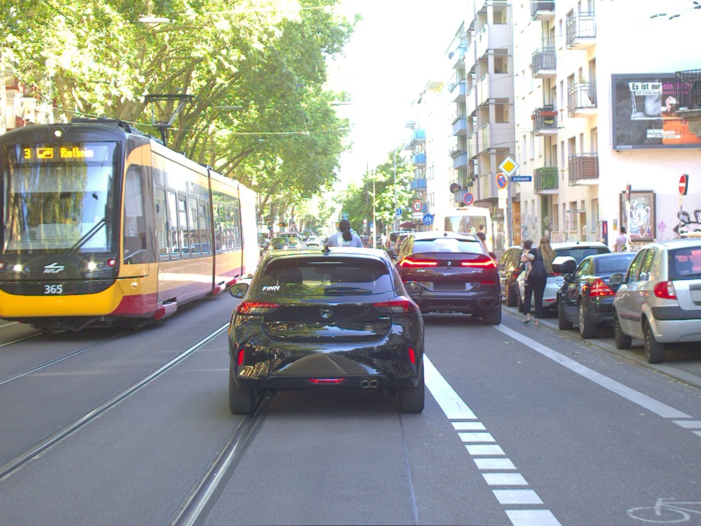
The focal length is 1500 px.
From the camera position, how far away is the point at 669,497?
9001 mm

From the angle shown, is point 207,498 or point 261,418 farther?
point 261,418

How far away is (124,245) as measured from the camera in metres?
24.1

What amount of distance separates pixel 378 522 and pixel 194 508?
1.15 metres

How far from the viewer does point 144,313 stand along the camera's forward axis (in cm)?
2463

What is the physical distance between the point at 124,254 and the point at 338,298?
12.0 metres

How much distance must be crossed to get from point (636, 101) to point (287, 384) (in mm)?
45018

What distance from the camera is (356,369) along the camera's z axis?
40.2 ft

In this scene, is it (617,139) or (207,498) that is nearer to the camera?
(207,498)

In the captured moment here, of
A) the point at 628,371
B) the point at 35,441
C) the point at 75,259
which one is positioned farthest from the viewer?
the point at 75,259

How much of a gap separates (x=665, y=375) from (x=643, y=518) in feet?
30.0

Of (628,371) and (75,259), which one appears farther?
(75,259)

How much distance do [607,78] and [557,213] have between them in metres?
15.9

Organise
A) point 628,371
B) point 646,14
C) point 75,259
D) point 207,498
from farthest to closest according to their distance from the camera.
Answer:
point 646,14 > point 75,259 > point 628,371 > point 207,498

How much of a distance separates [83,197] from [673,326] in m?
11.8

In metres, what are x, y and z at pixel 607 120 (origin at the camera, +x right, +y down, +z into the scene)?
(10.03, -5.50, 58.42)

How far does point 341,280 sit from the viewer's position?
41.4 feet

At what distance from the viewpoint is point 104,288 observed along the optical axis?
936 inches

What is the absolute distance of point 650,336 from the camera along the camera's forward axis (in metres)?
19.2

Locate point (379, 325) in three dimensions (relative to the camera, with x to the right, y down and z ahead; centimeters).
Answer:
(24, 51, 1237)

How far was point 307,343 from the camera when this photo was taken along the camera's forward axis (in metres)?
12.2

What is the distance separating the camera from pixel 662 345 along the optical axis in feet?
60.1

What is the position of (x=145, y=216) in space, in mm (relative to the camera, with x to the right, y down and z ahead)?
(-3377, -765, 24775)
